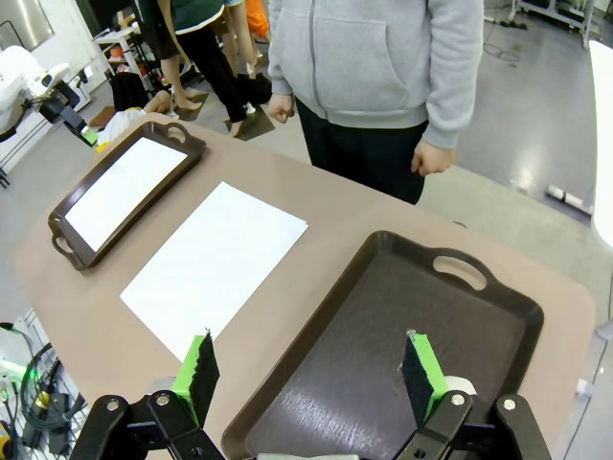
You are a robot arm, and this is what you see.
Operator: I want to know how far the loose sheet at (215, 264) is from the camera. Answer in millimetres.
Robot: 562
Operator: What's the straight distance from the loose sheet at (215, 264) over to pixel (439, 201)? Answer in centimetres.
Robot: 136.7
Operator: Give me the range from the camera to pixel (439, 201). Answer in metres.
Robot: 1.639
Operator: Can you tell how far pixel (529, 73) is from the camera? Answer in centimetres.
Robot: 218.6
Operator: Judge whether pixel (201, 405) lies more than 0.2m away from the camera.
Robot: no
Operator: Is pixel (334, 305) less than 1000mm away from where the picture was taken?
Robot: yes
